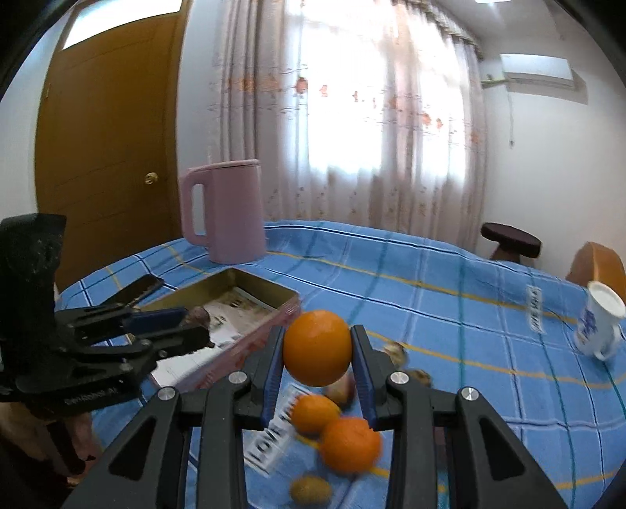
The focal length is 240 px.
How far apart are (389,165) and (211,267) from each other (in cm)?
124.9

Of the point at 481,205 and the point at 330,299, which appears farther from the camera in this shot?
the point at 481,205

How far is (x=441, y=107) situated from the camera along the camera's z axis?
137.4 centimetres

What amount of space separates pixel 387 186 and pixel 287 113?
74.3 cm

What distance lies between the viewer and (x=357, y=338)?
0.106 meters

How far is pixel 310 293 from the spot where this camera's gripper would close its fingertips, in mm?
255

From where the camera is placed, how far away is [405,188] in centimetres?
145.3

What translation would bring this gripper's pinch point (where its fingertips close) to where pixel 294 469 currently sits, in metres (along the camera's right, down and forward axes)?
(-0.017, 0.118, 0.008)

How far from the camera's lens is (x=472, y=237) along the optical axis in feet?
6.752

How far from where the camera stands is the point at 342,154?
1.223 m

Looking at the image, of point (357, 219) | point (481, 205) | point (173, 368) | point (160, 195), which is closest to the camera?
point (173, 368)

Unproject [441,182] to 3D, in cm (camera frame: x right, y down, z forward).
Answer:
(102.4, -70.5, 166.9)

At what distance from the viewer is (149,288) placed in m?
0.371

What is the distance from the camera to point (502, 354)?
0.229 m

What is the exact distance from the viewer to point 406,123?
1264mm

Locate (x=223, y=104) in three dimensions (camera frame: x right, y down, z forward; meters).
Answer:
(-0.396, -0.712, 0.801)

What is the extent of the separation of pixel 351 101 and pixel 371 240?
1.075 meters

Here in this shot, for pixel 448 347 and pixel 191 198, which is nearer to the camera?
pixel 448 347

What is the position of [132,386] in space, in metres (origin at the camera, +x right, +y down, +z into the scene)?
(-0.091, 0.058, 0.082)

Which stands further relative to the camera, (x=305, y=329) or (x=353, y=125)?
(x=353, y=125)

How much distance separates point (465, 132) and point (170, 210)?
2298mm

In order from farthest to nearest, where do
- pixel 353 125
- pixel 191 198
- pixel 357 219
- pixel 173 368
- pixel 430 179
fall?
pixel 430 179 > pixel 357 219 > pixel 353 125 > pixel 191 198 > pixel 173 368

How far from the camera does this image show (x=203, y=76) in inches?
28.65

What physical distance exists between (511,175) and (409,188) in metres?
1.384

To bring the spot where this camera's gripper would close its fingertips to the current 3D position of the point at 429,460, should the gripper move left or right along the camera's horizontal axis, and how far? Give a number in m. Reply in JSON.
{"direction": "right", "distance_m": 0.028}

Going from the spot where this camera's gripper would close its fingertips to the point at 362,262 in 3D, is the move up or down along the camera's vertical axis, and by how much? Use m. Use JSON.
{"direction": "up", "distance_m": 0.049}

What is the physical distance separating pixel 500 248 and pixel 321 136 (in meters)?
1.669
